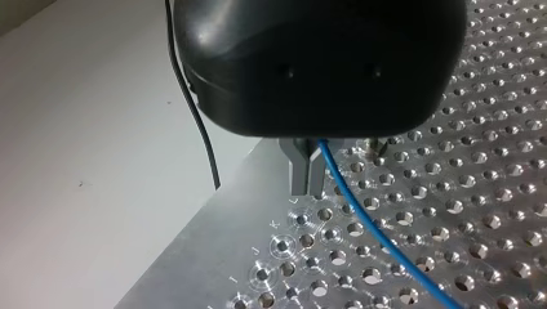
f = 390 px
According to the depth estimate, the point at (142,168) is 1.244 m from the camera.
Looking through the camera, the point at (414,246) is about 0.213 m away.
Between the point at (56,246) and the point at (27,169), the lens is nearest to the point at (56,246).
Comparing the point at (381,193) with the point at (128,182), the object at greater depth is the point at (128,182).
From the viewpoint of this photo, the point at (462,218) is 0.217 m away.
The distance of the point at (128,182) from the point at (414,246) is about 1.142 m.
